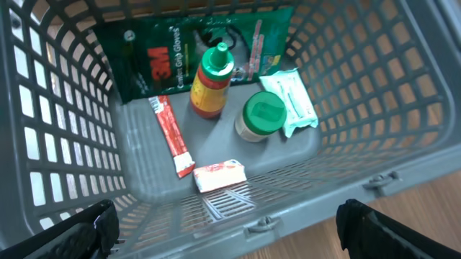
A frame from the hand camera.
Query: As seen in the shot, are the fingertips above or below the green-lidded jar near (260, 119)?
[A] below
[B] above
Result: A
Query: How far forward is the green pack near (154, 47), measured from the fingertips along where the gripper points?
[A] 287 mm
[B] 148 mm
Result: A
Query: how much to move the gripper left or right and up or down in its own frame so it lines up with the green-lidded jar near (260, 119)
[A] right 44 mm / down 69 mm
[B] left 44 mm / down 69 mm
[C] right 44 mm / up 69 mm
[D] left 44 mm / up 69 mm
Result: A
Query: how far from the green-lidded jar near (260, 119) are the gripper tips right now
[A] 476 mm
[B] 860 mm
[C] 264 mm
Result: C
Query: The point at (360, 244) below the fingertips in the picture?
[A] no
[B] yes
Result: B
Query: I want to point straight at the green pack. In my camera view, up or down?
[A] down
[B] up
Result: B
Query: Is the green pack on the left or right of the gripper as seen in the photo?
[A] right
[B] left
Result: B
